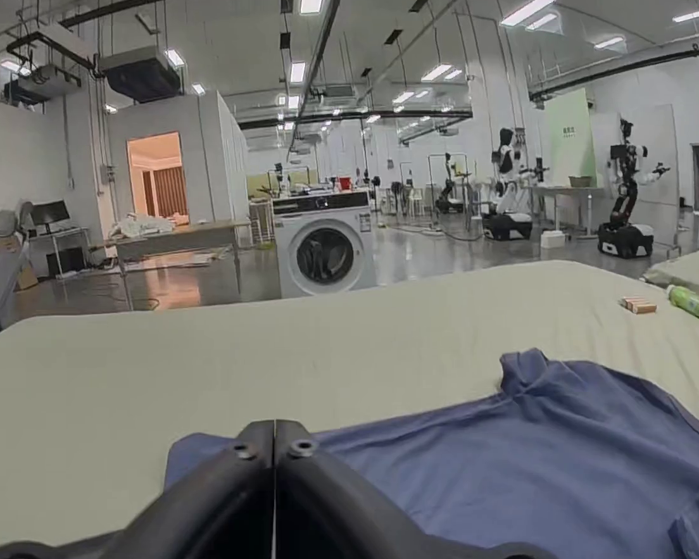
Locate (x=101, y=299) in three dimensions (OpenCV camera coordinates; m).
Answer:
(-2.650, 0.237, 3.231)

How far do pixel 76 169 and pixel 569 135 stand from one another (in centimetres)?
828.1

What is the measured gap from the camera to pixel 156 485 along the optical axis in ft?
1.07

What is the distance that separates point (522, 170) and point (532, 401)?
16.303 ft

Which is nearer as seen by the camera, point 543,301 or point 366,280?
point 543,301

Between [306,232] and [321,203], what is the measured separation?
0.19 metres

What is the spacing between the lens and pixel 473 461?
37.5 centimetres

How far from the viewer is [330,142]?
25.442 ft

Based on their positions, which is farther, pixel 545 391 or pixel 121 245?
pixel 121 245

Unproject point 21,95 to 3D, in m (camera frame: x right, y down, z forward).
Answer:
(-5.286, -3.151, 3.671)

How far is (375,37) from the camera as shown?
312.45 inches

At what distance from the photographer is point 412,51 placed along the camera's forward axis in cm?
781.2

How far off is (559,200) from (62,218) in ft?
27.16

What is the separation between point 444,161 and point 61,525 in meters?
8.67

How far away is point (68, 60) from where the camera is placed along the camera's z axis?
4.16 meters

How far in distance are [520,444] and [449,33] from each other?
30.202ft

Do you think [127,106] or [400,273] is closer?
[400,273]

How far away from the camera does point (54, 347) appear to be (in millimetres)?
669

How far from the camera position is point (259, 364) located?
63.5 cm

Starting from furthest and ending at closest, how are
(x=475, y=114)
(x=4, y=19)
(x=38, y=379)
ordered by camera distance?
(x=475, y=114) → (x=4, y=19) → (x=38, y=379)

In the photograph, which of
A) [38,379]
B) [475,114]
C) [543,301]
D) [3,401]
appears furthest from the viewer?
[475,114]

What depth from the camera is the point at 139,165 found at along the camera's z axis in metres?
6.13

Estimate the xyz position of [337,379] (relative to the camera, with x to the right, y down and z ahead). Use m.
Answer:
(-0.017, 0.164, 0.579)
